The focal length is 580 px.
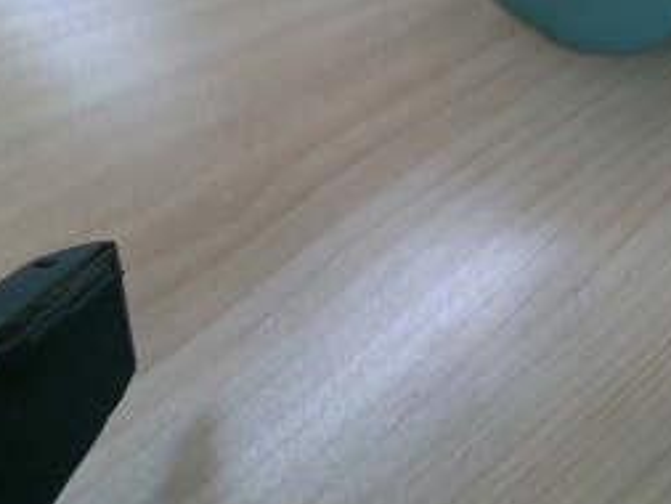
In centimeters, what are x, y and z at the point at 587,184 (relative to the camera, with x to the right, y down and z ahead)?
(7.1, -1.9, 15.7)

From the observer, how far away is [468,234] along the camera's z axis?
149 millimetres

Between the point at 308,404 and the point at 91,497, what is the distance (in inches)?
1.85

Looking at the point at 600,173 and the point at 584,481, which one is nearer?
the point at 584,481

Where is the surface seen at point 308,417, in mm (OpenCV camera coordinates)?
(-6, 36, 125)

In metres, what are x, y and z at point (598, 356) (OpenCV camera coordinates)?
(0.062, 0.025, 0.130)

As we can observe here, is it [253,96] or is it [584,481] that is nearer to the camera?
[584,481]

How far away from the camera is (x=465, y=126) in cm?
16.9

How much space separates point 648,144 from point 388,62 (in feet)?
0.272

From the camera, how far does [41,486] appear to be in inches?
2.85

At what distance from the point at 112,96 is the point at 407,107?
0.285ft

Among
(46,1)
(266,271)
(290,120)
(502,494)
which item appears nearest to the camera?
(502,494)

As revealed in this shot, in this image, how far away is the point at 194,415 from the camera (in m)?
0.126

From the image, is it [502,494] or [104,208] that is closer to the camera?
[502,494]

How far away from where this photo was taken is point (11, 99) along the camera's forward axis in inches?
6.87

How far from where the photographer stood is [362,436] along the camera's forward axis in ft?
0.404

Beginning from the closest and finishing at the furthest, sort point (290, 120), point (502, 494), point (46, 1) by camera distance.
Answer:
1. point (502, 494)
2. point (290, 120)
3. point (46, 1)

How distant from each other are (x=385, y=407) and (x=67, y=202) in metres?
0.098

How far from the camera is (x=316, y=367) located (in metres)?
0.131

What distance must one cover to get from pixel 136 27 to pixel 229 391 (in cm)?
12.7

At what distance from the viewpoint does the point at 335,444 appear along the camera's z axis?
123mm

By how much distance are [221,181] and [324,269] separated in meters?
0.039

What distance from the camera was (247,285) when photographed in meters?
0.142
